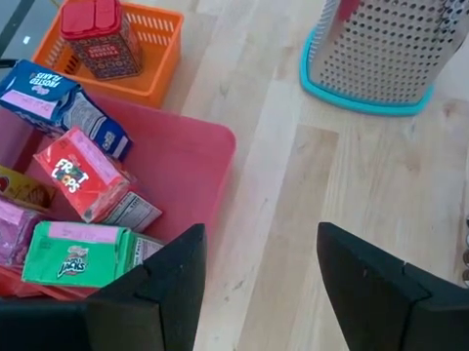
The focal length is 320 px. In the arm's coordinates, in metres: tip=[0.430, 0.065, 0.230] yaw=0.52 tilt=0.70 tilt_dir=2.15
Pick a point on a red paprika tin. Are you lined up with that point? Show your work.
Red paprika tin: at (99, 35)
Where the gripper would land if lowered straight down: (252, 274)
Error right in the picture ≈ -0.157 m
Error up in the picture ≈ 0.235 m
Picture right, in the arm's axes = (cos(yaw), sin(yaw)) = (cos(0.52), sin(0.52)) = (0.868, 0.497)
Picture up, in the arm's axes = (-sin(yaw), cos(yaw)) = (-0.497, 0.868)
Move = error right × picture right + error up × picture up = -0.157 × (0.868, 0.497) + 0.235 × (-0.497, 0.868) = (-0.253, 0.126) m
New position = tip + move = (0.430, 0.065) + (-0.253, 0.126) = (0.177, 0.191) m
Distance to move = √((-0.253)² + 0.126²) = 0.283 m
Lined up (within 0.02 m)? 0.283 ≥ 0.02, so no
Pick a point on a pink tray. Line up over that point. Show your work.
Pink tray: at (180, 159)
Where the gripper would land if lowered straight down: (252, 274)
Error right in the picture ≈ -0.079 m
Error up in the picture ≈ 0.125 m
Picture right, in the arm's axes = (cos(yaw), sin(yaw)) = (cos(0.52), sin(0.52)) = (0.868, 0.497)
Picture up, in the arm's axes = (-sin(yaw), cos(yaw)) = (-0.497, 0.868)
Move = error right × picture right + error up × picture up = -0.079 × (0.868, 0.497) + 0.125 × (-0.497, 0.868) = (-0.131, 0.069) m
New position = tip + move = (0.430, 0.065) + (-0.131, 0.069) = (0.299, 0.134) m
Distance to move = √((-0.131)² + 0.069²) = 0.148 m
Lined up before moving (within 0.02 m)? 0.148 ≥ 0.02, so no
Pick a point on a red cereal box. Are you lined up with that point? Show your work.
Red cereal box: at (99, 186)
Where the gripper would land if lowered straight down: (252, 274)
Error right in the picture ≈ -0.113 m
Error up in the picture ≈ 0.054 m
Picture right, in the arm's axes = (cos(yaw), sin(yaw)) = (cos(0.52), sin(0.52)) = (0.868, 0.497)
Picture up, in the arm's axes = (-sin(yaw), cos(yaw)) = (-0.497, 0.868)
Move = error right × picture right + error up × picture up = -0.113 × (0.868, 0.497) + 0.054 × (-0.497, 0.868) = (-0.125, -0.009) m
New position = tip + move = (0.430, 0.065) + (-0.125, -0.009) = (0.305, 0.056) m
Distance to move = √((-0.125)² + (-0.009)²) = 0.125 m
Lined up (within 0.02 m)? 0.125 ≥ 0.02, so no
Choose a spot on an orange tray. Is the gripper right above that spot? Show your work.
Orange tray: at (155, 22)
Where the gripper would land if lowered straight down: (252, 274)
Error right in the picture ≈ -0.109 m
Error up in the picture ≈ 0.284 m
Picture right, in the arm's axes = (cos(yaw), sin(yaw)) = (cos(0.52), sin(0.52)) = (0.868, 0.497)
Picture up, in the arm's axes = (-sin(yaw), cos(yaw)) = (-0.497, 0.868)
Move = error right × picture right + error up × picture up = -0.109 × (0.868, 0.497) + 0.284 × (-0.497, 0.868) = (-0.236, 0.192) m
New position = tip + move = (0.430, 0.065) + (-0.236, 0.192) = (0.194, 0.257) m
Distance to move = √((-0.236)² + 0.192²) = 0.304 m
Lined up (within 0.02 m)? 0.304 ≥ 0.02, so no
